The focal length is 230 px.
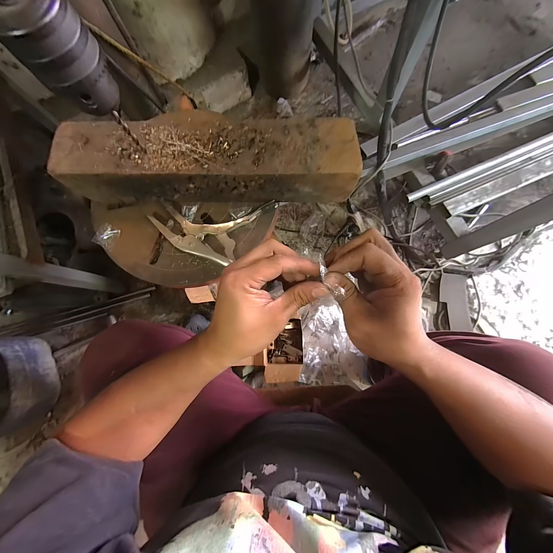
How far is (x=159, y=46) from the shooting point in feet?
2.549

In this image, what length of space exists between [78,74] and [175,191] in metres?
0.176

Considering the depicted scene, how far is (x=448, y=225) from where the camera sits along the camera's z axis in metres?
0.736

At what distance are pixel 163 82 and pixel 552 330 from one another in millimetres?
1685

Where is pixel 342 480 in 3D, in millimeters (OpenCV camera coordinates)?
(81, 249, 285)

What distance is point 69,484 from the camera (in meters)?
0.218

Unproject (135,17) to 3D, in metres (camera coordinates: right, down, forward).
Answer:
(-0.415, -0.760, 0.687)

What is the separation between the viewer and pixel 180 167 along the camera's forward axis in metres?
0.305

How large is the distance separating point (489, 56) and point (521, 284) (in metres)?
0.972

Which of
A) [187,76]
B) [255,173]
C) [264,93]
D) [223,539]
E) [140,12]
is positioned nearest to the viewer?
[223,539]

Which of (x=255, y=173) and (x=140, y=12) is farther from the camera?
(x=140, y=12)

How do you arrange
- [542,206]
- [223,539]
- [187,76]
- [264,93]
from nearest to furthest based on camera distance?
1. [223,539]
2. [542,206]
3. [187,76]
4. [264,93]

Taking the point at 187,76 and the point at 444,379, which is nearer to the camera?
the point at 444,379

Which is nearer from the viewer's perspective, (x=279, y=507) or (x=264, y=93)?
(x=279, y=507)

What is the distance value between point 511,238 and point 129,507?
48.31 inches

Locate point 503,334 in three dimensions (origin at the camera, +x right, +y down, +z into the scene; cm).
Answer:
(79.7, 20.3, 82.0)

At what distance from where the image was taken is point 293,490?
0.276 meters

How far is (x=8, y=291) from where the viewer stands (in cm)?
53.7

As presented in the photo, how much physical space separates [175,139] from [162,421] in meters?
0.357

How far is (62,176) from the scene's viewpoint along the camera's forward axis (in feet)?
1.038

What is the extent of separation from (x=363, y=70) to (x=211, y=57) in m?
0.647

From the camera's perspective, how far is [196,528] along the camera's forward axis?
0.203m

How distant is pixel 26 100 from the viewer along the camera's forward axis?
739 millimetres
